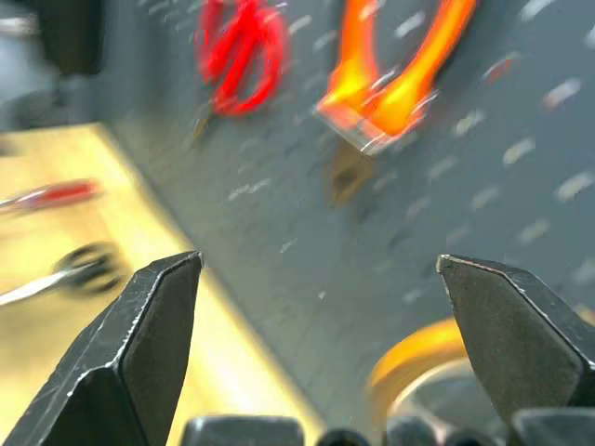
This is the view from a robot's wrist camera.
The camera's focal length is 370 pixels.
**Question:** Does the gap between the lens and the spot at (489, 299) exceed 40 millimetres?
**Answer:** Yep.

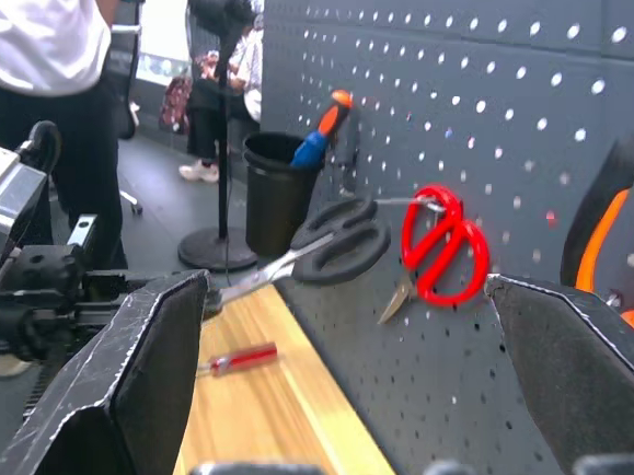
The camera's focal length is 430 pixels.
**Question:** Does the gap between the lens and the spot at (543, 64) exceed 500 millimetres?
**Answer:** Nope.

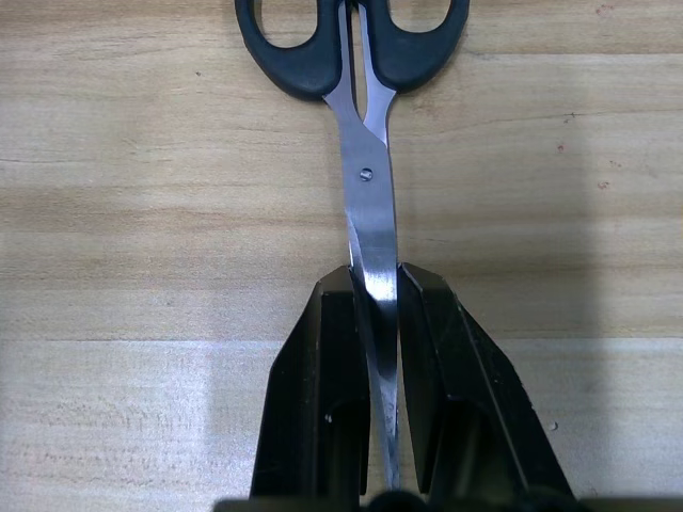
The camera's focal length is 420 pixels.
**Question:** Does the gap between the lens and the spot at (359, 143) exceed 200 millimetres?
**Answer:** Nope.

